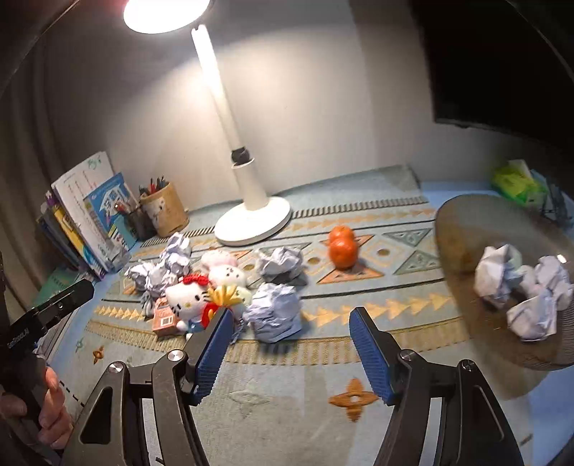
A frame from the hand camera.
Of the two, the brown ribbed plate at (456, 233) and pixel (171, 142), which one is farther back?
pixel (171, 142)
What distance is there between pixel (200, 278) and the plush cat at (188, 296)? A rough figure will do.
approximately 1 inch
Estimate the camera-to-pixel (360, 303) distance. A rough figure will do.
approximately 10 inches
